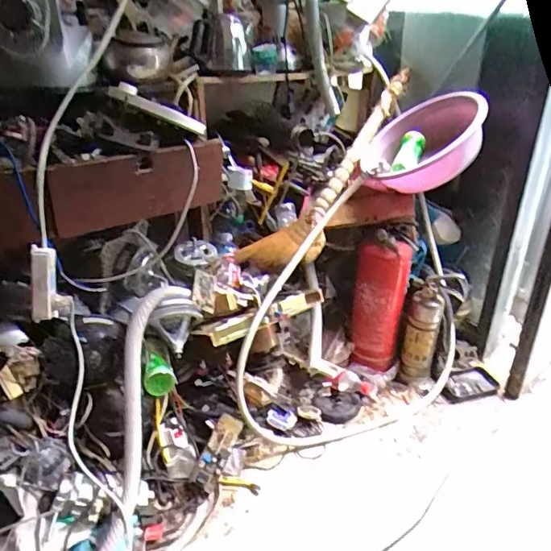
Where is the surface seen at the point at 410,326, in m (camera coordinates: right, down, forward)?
(0.379, 0.144, 1.395)

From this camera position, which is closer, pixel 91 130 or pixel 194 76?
pixel 91 130

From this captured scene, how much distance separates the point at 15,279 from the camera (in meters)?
1.03

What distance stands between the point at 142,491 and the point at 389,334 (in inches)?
30.81

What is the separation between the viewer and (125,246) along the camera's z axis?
47.24 inches

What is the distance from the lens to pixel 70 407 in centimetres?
111.5

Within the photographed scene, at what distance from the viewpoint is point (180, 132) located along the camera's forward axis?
1135mm

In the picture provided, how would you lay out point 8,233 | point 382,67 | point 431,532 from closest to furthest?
1. point 8,233
2. point 431,532
3. point 382,67

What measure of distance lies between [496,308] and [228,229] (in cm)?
87.7

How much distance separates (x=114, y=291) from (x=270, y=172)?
0.57 m

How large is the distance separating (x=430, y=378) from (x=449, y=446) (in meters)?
0.23

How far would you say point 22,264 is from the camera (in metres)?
1.01

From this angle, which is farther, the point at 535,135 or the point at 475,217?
the point at 475,217

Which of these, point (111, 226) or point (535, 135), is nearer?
point (111, 226)

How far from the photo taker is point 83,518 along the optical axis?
1013mm

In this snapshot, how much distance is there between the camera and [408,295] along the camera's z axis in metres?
1.41

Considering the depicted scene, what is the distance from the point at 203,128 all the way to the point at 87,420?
27.54 inches

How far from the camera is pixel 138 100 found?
1.01 m

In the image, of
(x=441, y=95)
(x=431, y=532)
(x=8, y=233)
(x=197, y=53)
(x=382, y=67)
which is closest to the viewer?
(x=8, y=233)

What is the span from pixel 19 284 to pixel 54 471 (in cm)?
39.5

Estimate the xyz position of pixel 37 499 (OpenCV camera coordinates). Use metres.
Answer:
(-0.476, 0.447, 0.993)

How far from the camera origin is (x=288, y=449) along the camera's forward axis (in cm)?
126.2

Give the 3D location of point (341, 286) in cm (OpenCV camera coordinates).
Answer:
(20.0, 3.3, 150.0)
